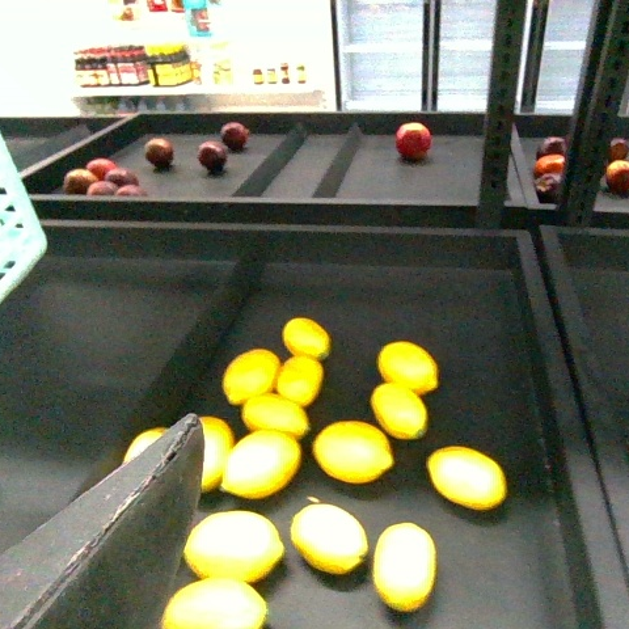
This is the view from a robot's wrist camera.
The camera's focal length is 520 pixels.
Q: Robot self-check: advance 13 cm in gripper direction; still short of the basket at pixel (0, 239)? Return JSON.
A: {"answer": true}
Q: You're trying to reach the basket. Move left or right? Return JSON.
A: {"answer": "left"}
